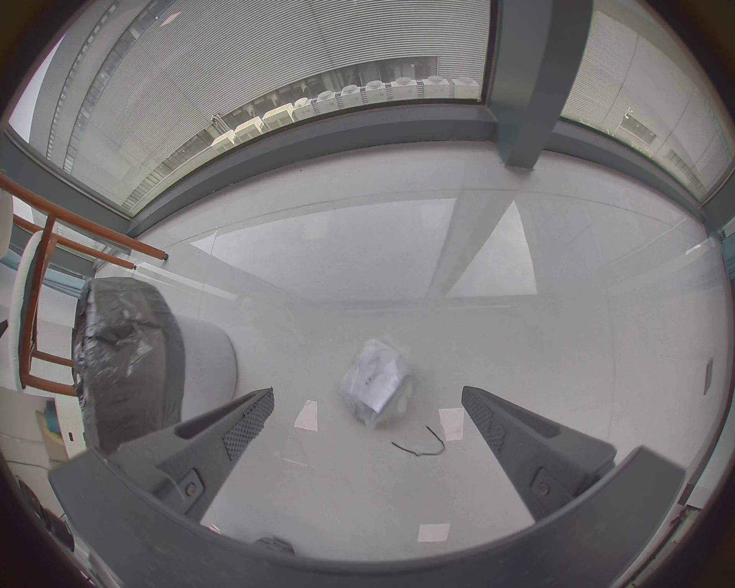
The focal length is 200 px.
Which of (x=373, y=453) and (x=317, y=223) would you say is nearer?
(x=373, y=453)

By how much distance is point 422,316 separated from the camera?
262mm

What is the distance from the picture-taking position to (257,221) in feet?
1.214

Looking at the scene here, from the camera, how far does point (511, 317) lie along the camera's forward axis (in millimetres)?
235

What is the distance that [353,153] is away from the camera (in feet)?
1.185

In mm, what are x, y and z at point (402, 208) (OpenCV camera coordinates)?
(60, -141, 307)

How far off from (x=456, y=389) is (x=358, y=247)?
0.812 feet

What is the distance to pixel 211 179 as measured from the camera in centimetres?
39.2

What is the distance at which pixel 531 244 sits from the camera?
25.0cm

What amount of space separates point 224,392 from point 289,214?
33.5cm

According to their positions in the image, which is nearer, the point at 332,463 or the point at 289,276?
the point at 332,463

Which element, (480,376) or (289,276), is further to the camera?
(289,276)

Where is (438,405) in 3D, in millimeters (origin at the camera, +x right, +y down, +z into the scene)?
(94, 145, 230)

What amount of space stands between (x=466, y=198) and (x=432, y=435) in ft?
1.179

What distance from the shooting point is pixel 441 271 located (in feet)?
0.888

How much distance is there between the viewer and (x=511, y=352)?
0.737 ft

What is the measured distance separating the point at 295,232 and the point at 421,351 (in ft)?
0.943

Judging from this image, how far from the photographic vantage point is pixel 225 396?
0.850 feet

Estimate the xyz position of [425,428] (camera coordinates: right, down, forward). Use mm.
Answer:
(77, 176, 226)

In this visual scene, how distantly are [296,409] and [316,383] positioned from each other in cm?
5.7

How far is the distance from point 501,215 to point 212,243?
595mm
